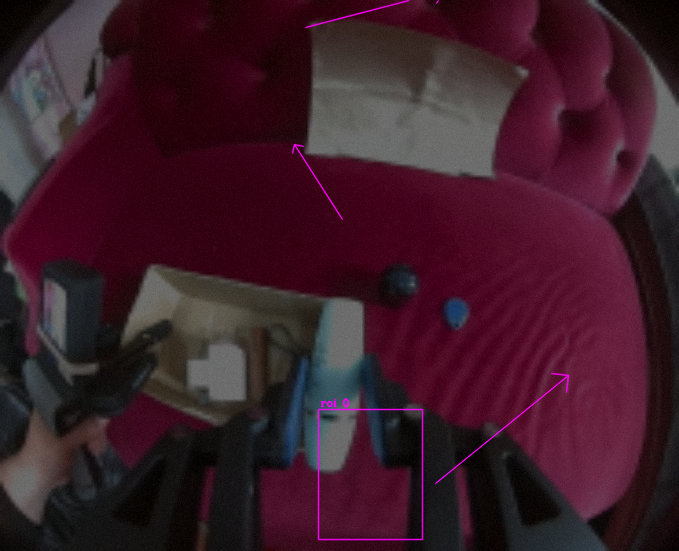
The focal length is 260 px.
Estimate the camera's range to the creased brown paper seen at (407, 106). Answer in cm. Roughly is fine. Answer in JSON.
{"result_cm": 31}
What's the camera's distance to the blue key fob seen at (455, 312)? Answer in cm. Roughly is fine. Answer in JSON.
{"result_cm": 25}
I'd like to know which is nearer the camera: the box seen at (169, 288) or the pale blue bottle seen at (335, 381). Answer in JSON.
{"result": "pale blue bottle"}
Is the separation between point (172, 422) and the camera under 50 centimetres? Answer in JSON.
{"result": true}
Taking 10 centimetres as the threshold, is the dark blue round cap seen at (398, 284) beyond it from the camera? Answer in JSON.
{"result": true}
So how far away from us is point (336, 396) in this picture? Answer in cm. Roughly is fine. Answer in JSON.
{"result_cm": 11}
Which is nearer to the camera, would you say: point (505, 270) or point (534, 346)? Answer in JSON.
{"result": "point (534, 346)"}
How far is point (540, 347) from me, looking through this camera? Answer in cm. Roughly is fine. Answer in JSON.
{"result_cm": 23}
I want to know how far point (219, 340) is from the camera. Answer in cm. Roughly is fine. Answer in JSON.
{"result_cm": 25}
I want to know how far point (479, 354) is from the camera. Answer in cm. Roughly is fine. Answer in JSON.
{"result_cm": 24}
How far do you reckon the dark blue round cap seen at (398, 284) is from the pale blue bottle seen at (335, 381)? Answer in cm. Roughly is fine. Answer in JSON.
{"result_cm": 15}
